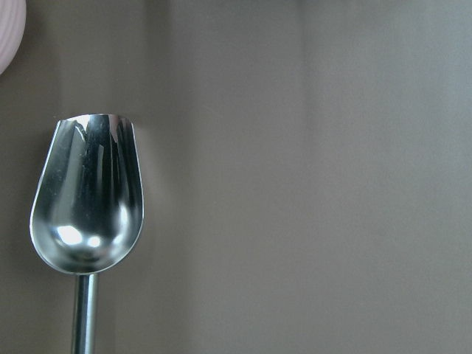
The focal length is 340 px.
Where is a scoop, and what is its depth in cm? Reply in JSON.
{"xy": [87, 213], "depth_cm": 30.8}
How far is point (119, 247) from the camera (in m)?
0.30
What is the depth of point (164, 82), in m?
0.33
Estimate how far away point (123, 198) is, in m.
0.31
